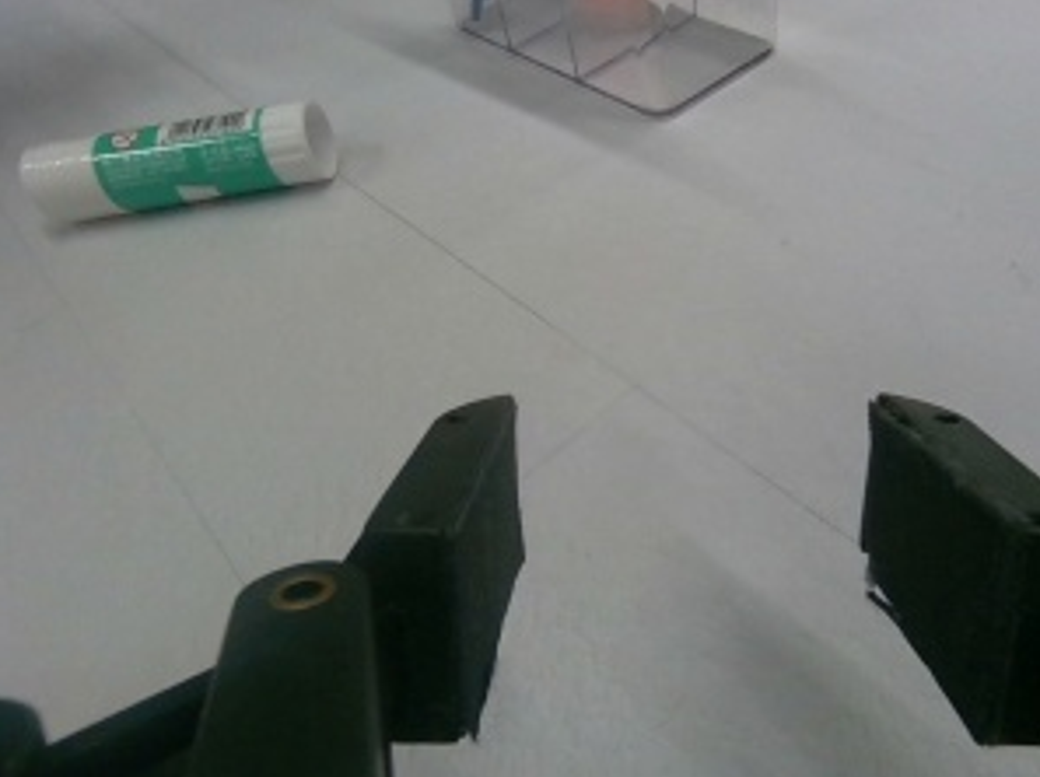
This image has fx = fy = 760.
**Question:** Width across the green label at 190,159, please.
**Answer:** I'd put it at 0.023 metres.

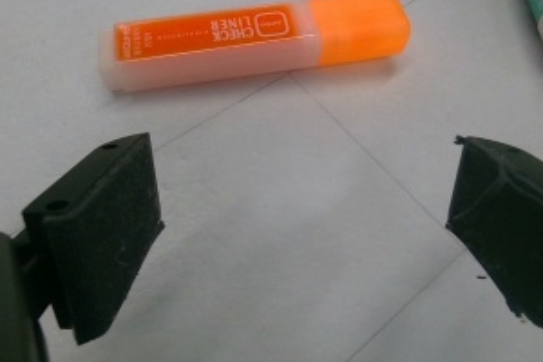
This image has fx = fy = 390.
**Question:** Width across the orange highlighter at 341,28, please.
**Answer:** I'd put it at 0.024 metres.

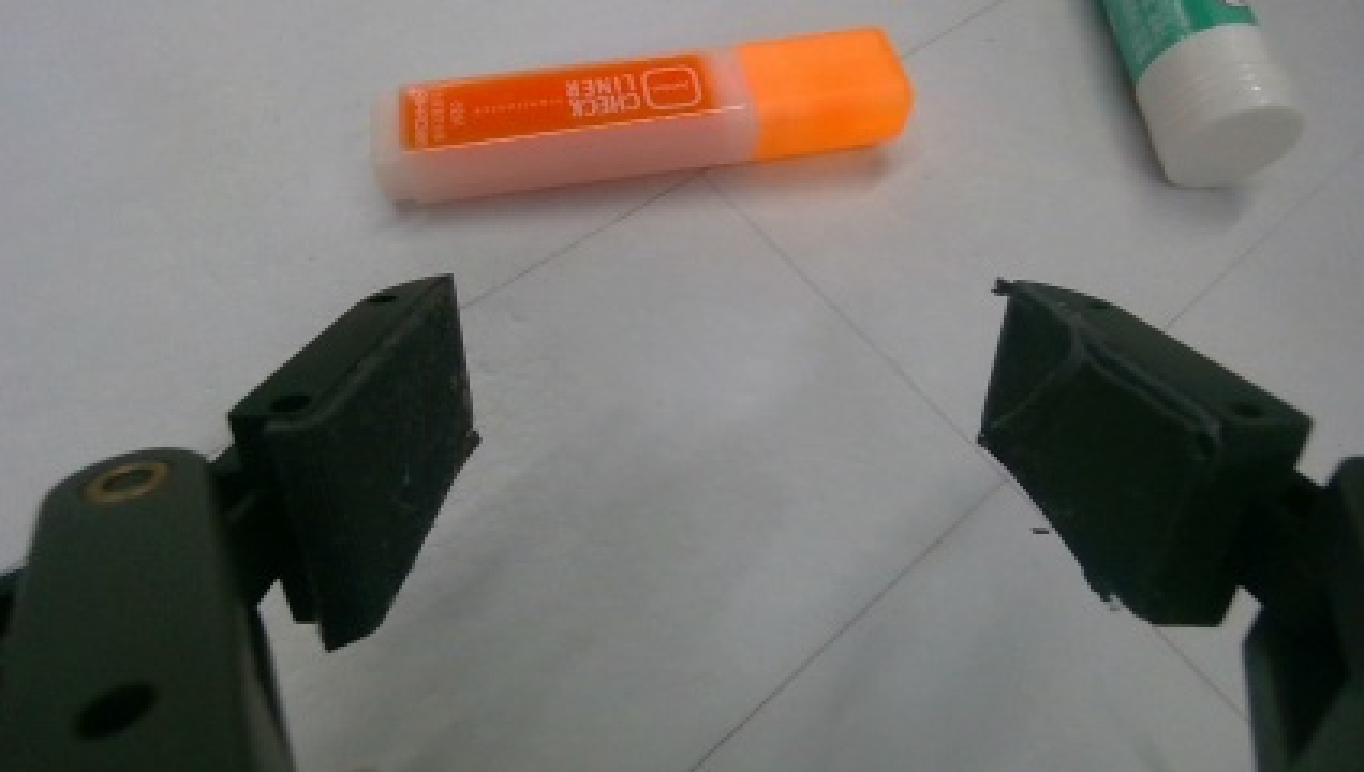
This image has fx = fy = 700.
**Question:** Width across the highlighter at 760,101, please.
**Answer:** I'd put it at 0.024 metres.

